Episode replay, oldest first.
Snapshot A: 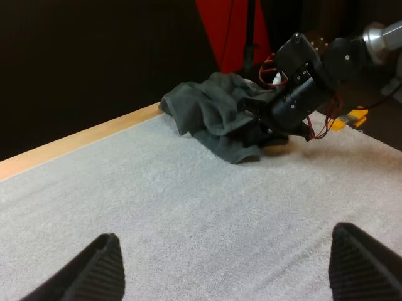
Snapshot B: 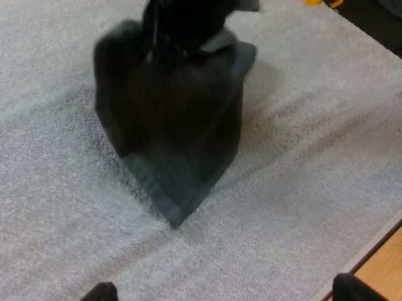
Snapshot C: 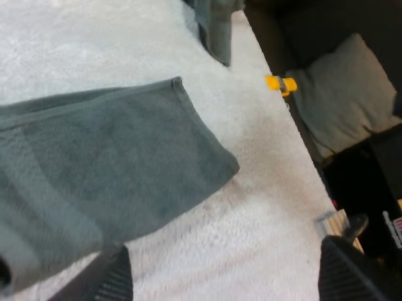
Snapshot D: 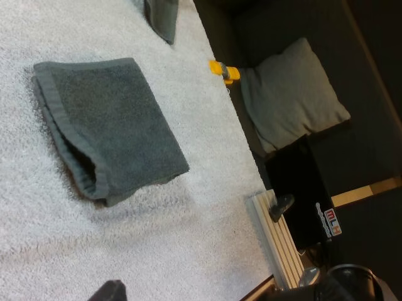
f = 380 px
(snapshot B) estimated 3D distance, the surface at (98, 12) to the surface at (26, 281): 39.3cm
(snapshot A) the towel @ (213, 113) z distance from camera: 69.4cm
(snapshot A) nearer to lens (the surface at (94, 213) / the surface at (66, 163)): the surface at (94, 213)
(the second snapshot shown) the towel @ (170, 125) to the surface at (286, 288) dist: 22.2cm
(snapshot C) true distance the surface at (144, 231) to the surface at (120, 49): 17.6cm
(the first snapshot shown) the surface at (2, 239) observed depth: 49.8cm
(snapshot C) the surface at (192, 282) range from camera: 30.5cm
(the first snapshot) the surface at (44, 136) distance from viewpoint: 119.4cm
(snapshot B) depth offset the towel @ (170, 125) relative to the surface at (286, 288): 7.1cm
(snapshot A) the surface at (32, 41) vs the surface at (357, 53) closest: the surface at (357, 53)
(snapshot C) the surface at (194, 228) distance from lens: 32.3cm
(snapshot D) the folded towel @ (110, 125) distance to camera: 41.1cm
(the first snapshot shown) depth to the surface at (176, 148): 67.0cm
